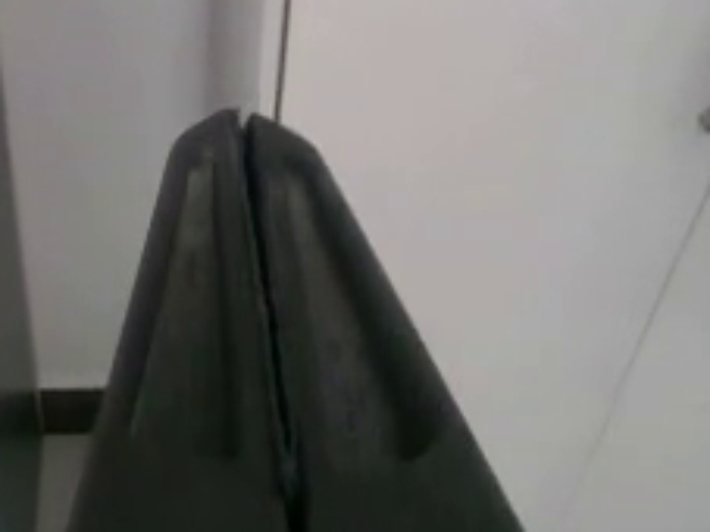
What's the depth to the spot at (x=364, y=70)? Roughly 50.2 centimetres.
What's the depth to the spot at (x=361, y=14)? Roughly 48.0 centimetres.
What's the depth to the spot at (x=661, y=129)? Roughly 56.8 centimetres.
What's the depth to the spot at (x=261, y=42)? Roughly 47.9 centimetres.
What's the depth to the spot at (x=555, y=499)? Roughly 80.3 centimetres.
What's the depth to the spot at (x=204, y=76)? Roughly 80.8 centimetres.
